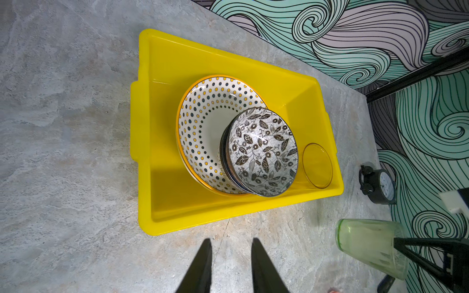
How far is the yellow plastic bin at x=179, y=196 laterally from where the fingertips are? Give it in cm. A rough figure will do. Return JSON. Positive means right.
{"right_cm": -8}
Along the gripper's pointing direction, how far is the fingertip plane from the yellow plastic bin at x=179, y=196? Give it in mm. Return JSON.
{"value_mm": 152}
